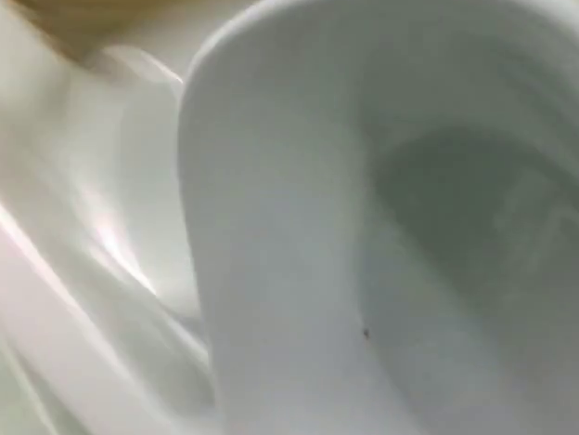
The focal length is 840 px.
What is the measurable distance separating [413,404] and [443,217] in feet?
0.14

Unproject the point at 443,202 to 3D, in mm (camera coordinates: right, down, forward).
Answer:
(31, -3, 166)

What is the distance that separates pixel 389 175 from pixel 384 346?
0.125ft

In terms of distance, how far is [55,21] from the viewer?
0.35 metres

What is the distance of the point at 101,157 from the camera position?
35.9cm

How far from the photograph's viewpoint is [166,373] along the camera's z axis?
0.945 ft

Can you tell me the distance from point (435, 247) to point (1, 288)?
20.5 centimetres

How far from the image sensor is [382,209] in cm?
17.3

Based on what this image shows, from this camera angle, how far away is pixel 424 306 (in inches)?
6.91

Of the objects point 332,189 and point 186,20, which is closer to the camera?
point 332,189

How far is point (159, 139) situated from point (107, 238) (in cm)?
4.5

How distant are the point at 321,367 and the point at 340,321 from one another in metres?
0.01

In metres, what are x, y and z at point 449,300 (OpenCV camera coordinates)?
(0.033, 0.017, 0.173)

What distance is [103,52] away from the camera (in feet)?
1.18

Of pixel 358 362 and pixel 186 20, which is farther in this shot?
pixel 186 20

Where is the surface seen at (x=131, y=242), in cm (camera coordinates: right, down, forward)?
(-6.2, 1.0, 34.5)

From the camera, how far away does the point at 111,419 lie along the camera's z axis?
0.922 ft

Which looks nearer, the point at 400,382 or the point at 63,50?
the point at 400,382

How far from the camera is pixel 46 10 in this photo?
0.34 metres

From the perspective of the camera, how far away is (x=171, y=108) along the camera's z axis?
35.6cm

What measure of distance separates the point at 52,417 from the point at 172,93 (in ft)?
0.64
